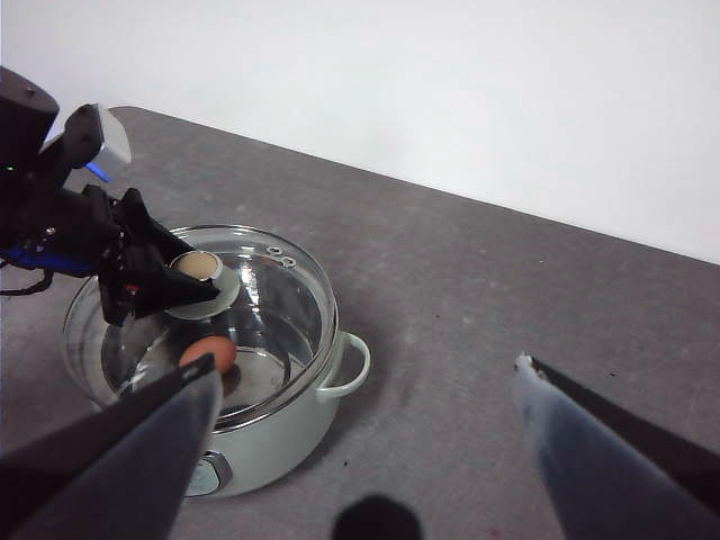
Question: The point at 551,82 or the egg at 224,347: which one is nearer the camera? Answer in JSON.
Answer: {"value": "egg at 224,347"}

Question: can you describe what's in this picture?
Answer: a black robot gripper is reaching over a pale pot with a glass lid on a dark grey table, with a brown egg visible through the glass and a white wall behind.

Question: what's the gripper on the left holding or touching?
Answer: it's gripping the knob of the pot's glass lid.

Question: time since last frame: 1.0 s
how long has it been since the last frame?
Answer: 1.0 s

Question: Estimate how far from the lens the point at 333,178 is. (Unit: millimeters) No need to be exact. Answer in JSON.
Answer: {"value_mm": 912}

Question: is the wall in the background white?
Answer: yes, the wall is white.

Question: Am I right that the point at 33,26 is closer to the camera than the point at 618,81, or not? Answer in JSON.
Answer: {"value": false}

